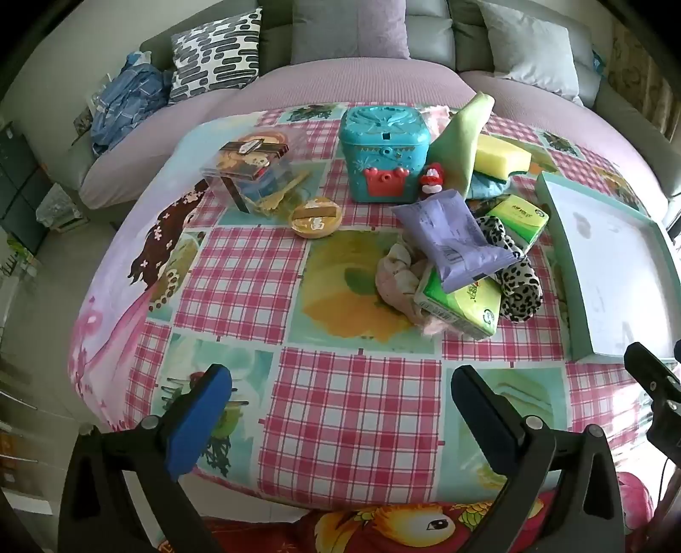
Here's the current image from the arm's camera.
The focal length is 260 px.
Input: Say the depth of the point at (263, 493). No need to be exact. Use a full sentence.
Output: As far as I can tell, the point at (263, 493) is 147 millimeters from the camera.
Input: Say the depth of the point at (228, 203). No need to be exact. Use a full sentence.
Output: As far as I can tell, the point at (228, 203) is 289 millimeters from the camera.
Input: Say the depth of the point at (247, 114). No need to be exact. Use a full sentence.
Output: As far as I can tell, the point at (247, 114) is 446 millimeters from the camera.
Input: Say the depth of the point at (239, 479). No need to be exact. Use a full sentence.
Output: As far as I can tell, the point at (239, 479) is 151 millimeters from the camera.
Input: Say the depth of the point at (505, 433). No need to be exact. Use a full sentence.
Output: As far as I can tell, the point at (505, 433) is 60 millimeters from the camera.
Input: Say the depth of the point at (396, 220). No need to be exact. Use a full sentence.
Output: As far as I can tell, the point at (396, 220) is 249 millimeters from the camera.
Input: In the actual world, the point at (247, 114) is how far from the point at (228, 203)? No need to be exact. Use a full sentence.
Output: The actual distance between the point at (247, 114) and the point at (228, 203) is close to 325 millimeters.
